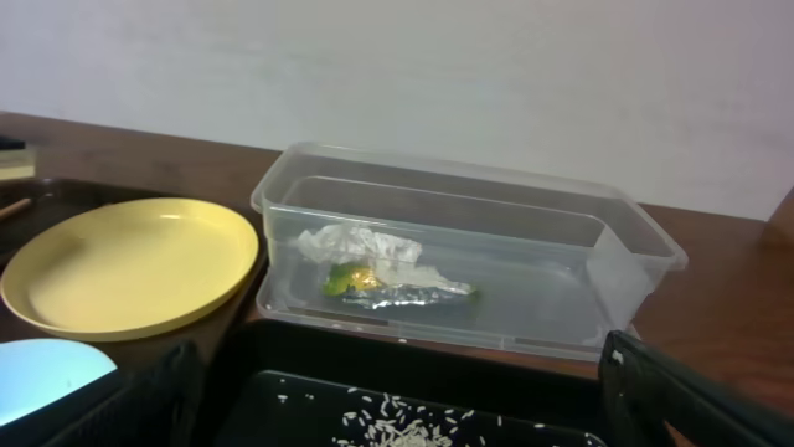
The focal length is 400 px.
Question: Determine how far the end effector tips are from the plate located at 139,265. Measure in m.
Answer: 0.340 m

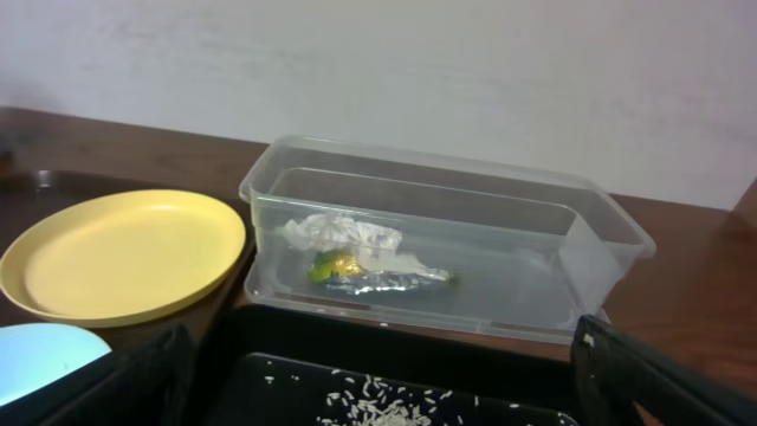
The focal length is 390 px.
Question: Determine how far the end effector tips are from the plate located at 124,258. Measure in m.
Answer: 0.336 m

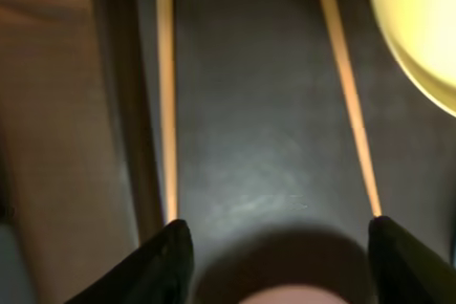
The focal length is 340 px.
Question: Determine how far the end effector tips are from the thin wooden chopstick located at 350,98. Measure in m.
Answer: 0.097 m

